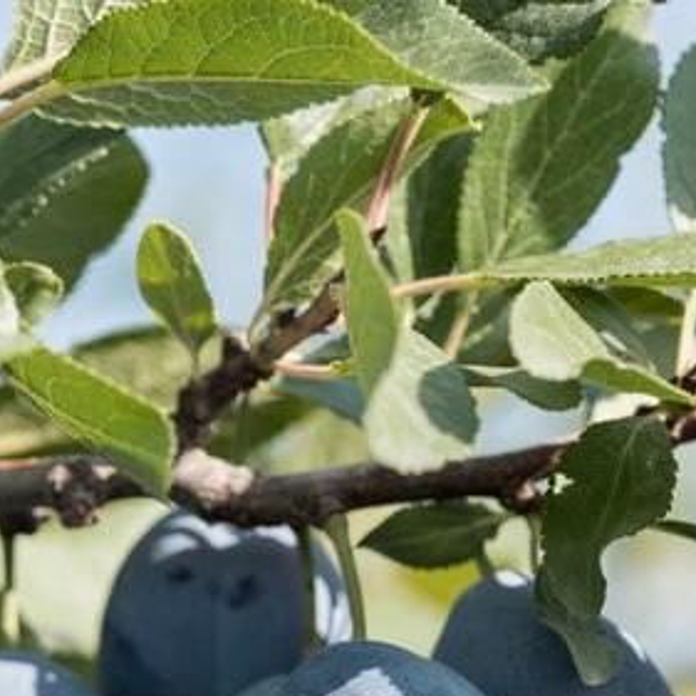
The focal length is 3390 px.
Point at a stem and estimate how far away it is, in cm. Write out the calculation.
Location: (395, 167)
Endpoints: (370, 234), (422, 102)
Size in pixels = √((422 - 370)² + (234 - 102)²) = 142 px
Real size ≈ 1.7 cm
Depth = focal length × real size / size in pixels = 3390 × 1.7 / 142 = 40.6 cm
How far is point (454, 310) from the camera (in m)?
0.446
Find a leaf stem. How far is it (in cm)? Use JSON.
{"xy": [3, 120], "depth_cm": 39.0}
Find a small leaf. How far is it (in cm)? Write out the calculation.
Location: (400, 370)
Endpoints: (340, 216), (439, 464)
Size in pixels = √((439 - 340)² + (464 - 216)²) = 267 px
Real size ≈ 2.8 cm
Depth = focal length × real size / size in pixels = 3390 × 2.8 / 267 = 35.6 cm
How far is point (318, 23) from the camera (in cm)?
36.6
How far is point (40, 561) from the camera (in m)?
0.560
